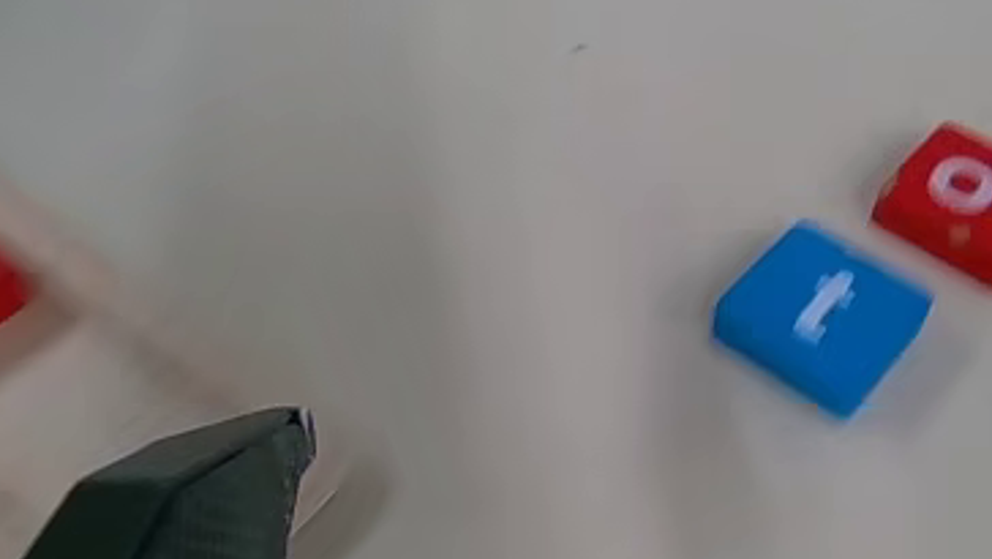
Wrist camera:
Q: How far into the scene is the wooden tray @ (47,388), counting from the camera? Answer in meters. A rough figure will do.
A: approximately 0.21 meters
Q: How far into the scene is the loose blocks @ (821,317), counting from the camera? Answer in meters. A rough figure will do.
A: approximately 0.21 meters
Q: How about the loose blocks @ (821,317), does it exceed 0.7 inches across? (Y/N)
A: Y
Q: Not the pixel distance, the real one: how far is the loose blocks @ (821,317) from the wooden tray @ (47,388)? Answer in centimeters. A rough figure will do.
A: approximately 15 centimeters
